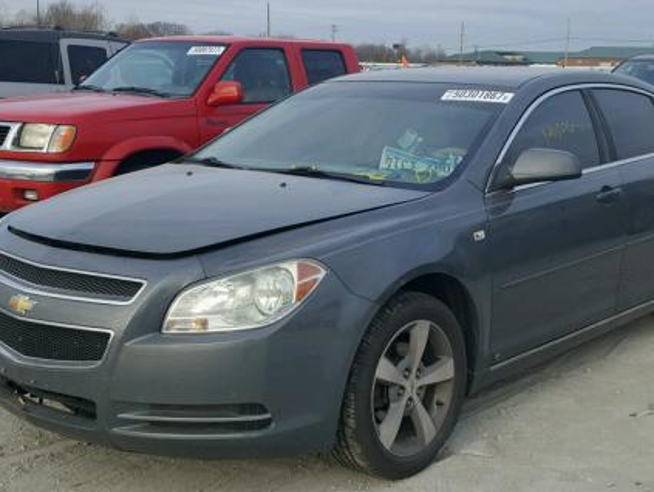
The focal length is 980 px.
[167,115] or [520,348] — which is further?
[167,115]

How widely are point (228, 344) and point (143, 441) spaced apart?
1.55 feet

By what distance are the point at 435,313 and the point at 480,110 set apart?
4.03 feet

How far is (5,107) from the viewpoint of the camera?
25.4 feet

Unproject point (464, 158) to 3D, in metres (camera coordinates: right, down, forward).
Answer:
(0.62, -0.40, 4.42)

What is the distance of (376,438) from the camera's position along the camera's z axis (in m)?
3.75

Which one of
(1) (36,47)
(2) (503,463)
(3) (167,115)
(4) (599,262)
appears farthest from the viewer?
(1) (36,47)

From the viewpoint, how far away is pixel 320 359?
350cm

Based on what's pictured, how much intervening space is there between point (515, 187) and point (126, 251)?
72.5 inches

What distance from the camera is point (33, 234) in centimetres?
392

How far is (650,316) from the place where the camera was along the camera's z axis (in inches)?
253

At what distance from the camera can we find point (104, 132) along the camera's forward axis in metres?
7.28

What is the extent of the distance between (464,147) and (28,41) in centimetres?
833

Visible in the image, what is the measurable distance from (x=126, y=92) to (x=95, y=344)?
516 cm

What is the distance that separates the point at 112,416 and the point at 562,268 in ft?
7.47

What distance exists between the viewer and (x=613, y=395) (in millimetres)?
4941

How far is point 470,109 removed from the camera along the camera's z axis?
4.72 m

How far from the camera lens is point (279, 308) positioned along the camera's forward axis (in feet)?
11.4

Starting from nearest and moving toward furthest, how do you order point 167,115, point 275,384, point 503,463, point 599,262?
1. point 275,384
2. point 503,463
3. point 599,262
4. point 167,115

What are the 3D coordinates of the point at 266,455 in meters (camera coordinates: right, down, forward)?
(-0.21, 0.75, 3.52)

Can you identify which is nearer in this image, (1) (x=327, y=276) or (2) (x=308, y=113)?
(1) (x=327, y=276)

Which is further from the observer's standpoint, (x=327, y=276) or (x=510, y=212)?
(x=510, y=212)

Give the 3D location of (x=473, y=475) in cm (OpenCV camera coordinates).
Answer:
(60, 93, 397)
